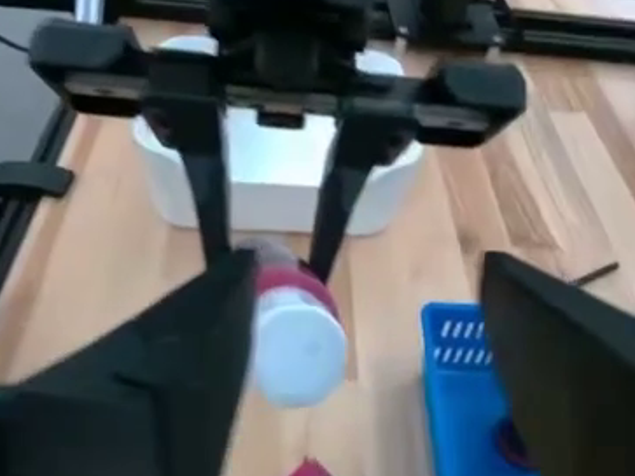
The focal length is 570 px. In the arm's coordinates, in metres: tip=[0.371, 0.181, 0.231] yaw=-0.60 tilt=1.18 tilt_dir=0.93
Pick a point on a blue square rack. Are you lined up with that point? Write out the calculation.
Blue square rack: at (466, 399)
Going straight down, the gripper lands at: (340, 392)
Offset right in the image ≈ 0.107 m
Offset up in the image ≈ 0.097 m
Image right, in the arm's axes = (cos(yaw), sin(yaw)) = (cos(-0.60), sin(-0.60)) = (0.825, -0.565)
Image up, in the arm's axes = (-sin(yaw), cos(yaw)) = (0.565, 0.825)
Move = offset right × image right + offset up × image up = 0.107 × (0.825, -0.565) + 0.097 × (0.565, 0.825) = (0.143, 0.020) m
New position = tip + move = (0.371, 0.181) + (0.143, 0.020) = (0.514, 0.201) m
Length of the move = √(0.143² + 0.020²) = 0.144 m
Lined up (within 0.02 m)? 0.144 ≥ 0.02, so no
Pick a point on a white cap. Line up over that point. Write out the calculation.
White cap: at (300, 333)
Going straight down, the gripper lands at: (340, 392)
Offset right in the image ≈ -0.012 m
Offset up in the image ≈ 0.010 m
Image right, in the arm's axes = (cos(yaw), sin(yaw)) = (cos(-0.60), sin(-0.60)) = (0.825, -0.565)
Image up, in the arm's axes = (-sin(yaw), cos(yaw)) = (0.565, 0.825)
Move = offset right × image right + offset up × image up = -0.012 × (0.825, -0.565) + 0.010 × (0.565, 0.825) = (-0.004, 0.015) m
New position = tip + move = (0.371, 0.181) + (-0.004, 0.015) = (0.367, 0.196) m
Length of the move = √((-0.004)² + 0.015²) = 0.016 m
Already lined up (within 0.02 m)? 0.016 < 0.02, so yes
